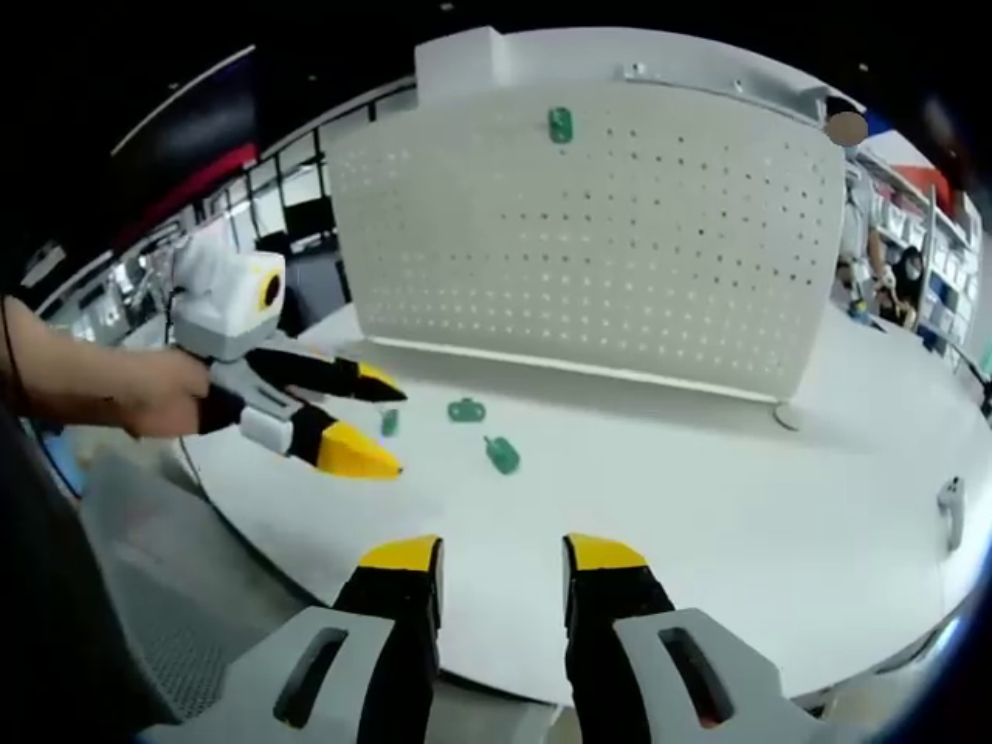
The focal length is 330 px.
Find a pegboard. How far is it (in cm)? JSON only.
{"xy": [589, 233], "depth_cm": 33.6}
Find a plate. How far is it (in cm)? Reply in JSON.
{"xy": [467, 411], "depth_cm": 36.9}
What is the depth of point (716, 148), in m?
0.219
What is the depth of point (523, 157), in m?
0.308
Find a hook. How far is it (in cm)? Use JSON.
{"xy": [501, 454], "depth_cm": 31.4}
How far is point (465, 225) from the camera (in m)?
0.383
